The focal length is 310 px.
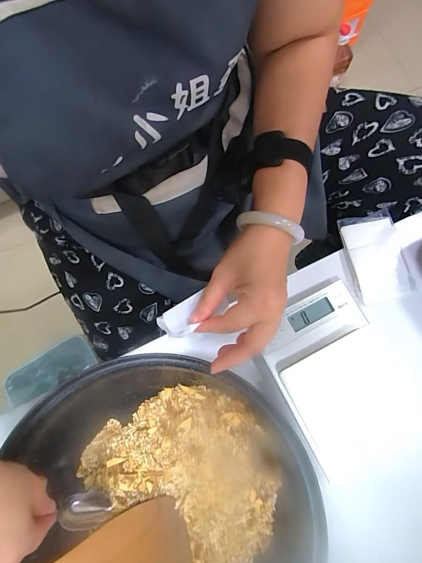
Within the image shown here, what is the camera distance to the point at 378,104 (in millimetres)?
413

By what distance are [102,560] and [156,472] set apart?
3.59 inches

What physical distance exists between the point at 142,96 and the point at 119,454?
1.250 ft

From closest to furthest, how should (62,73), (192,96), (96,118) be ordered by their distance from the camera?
(62,73)
(96,118)
(192,96)

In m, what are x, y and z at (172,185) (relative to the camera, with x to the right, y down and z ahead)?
(-0.044, -0.108, 0.345)

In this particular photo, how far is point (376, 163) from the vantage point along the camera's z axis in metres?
0.421

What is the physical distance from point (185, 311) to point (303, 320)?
0.193m

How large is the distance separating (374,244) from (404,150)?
0.414ft

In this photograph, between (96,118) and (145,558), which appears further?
(145,558)

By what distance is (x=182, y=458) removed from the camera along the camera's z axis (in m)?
0.359

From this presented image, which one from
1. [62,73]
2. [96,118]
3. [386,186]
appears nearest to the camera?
[62,73]

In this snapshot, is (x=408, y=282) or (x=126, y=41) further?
(x=408, y=282)

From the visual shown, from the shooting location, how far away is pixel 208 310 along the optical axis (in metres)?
0.284

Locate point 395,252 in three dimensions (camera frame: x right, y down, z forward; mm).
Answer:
(265, -41, 437)

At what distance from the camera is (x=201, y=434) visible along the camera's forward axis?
0.357m

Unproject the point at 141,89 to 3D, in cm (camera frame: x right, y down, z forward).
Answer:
(-5.0, -13.7, 22.1)

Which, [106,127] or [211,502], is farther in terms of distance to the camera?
[211,502]

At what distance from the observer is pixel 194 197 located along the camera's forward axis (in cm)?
36.4

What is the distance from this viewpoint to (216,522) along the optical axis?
1.103 feet

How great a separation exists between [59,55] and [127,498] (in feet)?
1.411

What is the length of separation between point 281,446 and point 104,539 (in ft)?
0.697

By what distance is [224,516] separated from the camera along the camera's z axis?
33.5 cm

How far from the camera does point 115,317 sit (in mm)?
458
